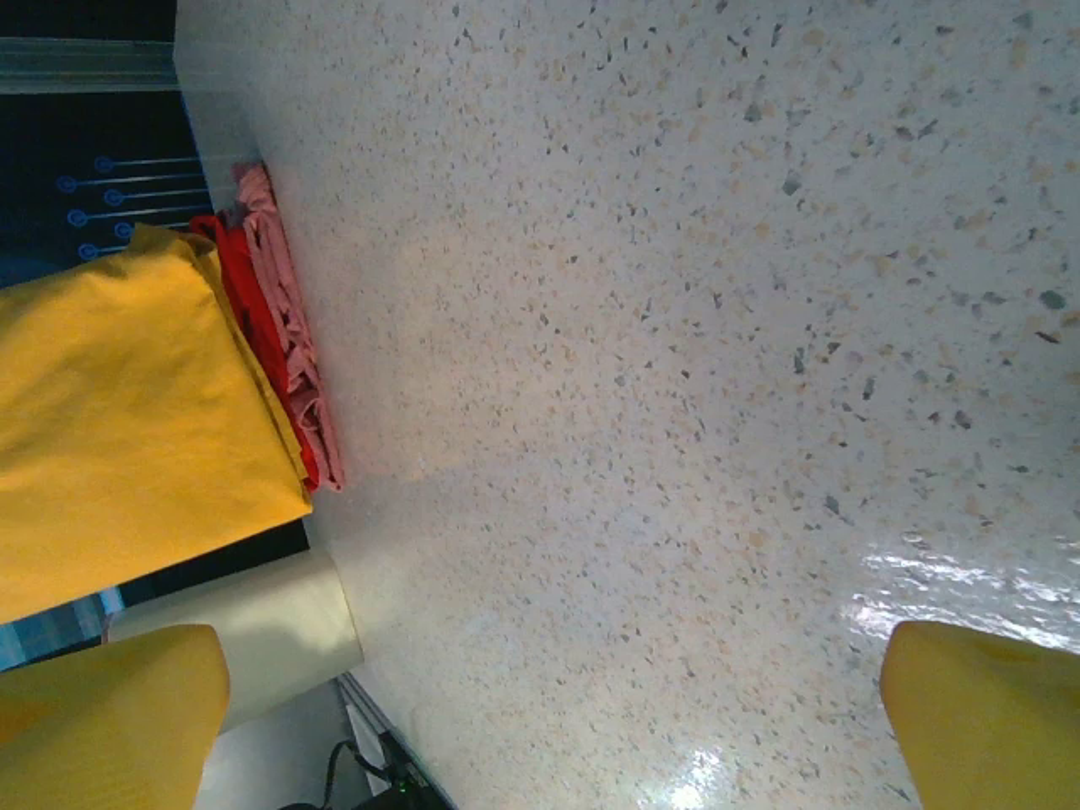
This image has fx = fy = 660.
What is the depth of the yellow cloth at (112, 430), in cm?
45.9
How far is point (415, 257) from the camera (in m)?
0.29
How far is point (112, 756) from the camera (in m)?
0.07
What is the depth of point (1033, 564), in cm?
11.1
